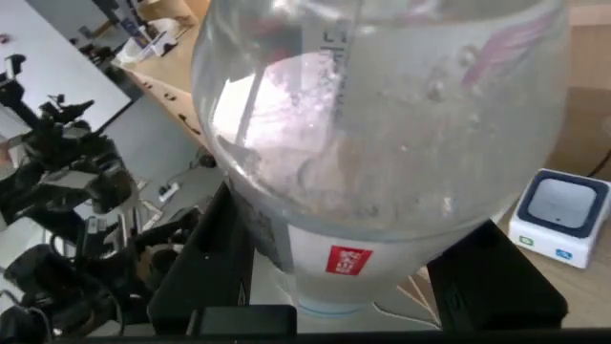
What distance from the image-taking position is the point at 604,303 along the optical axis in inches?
15.67

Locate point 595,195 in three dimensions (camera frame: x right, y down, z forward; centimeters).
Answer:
(40.3, 3.5, 42.7)

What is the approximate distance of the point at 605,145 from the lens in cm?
53.9

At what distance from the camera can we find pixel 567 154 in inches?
22.01

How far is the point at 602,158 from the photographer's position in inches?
20.63

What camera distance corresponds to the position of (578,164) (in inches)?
21.06

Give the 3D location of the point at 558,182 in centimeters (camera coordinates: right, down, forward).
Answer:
(37.8, 1.9, 45.8)

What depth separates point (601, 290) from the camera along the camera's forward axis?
406mm

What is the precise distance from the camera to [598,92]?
1.889 feet

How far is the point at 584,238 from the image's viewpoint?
401 mm

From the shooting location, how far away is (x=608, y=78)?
54.8cm
